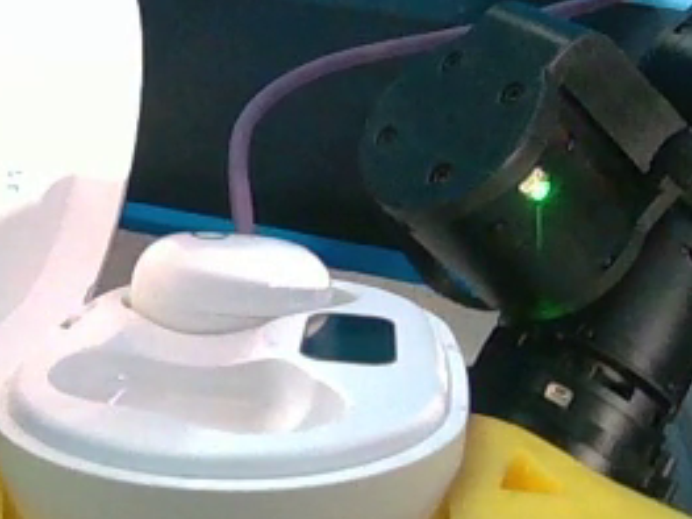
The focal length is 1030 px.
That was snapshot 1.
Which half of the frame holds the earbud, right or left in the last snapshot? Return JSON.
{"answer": "left"}

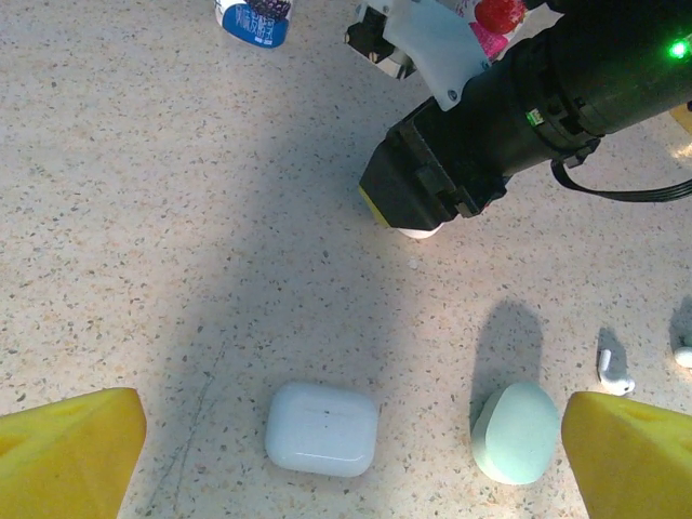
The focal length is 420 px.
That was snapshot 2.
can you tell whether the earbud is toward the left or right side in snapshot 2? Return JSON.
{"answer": "right"}

